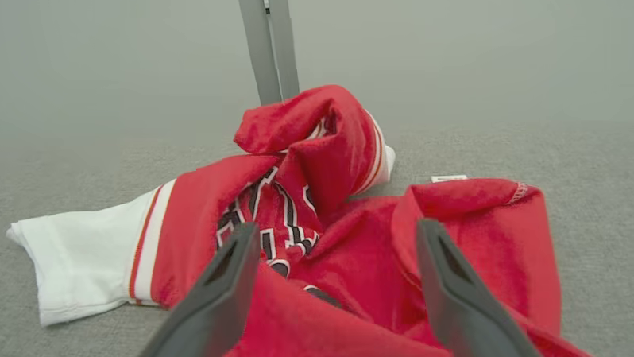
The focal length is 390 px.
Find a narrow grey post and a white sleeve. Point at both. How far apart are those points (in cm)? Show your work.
Narrow grey post: at (264, 29), depth: about 62.7 cm
White sleeve: at (78, 243), depth: about 24.4 cm
Difference in the image plane: about 30.9 cm
Depth difference = 62.7 - 24.4 = 38.3 cm
Straight-line distance = sqrt(difference in the image plane^2 + depth difference^2) = sqrt(30.9^2 + 38.3^2) = 49.2 cm
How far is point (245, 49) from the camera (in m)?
0.651
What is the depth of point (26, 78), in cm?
73.5
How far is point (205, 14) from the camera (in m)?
0.627
